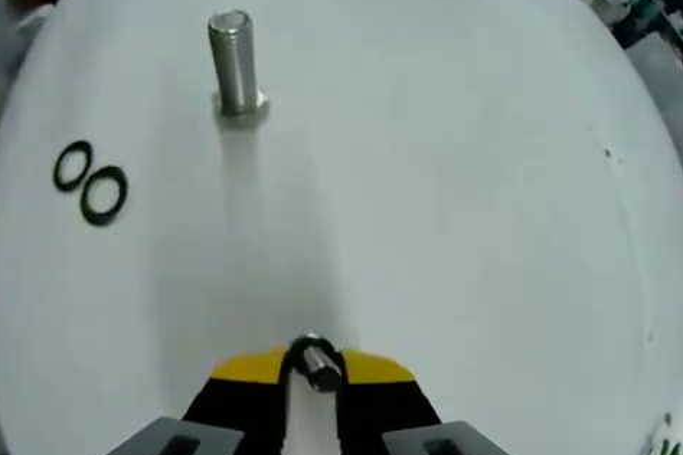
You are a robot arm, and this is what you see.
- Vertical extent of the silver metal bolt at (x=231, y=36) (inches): 2.5
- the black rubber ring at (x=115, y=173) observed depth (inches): 5.9
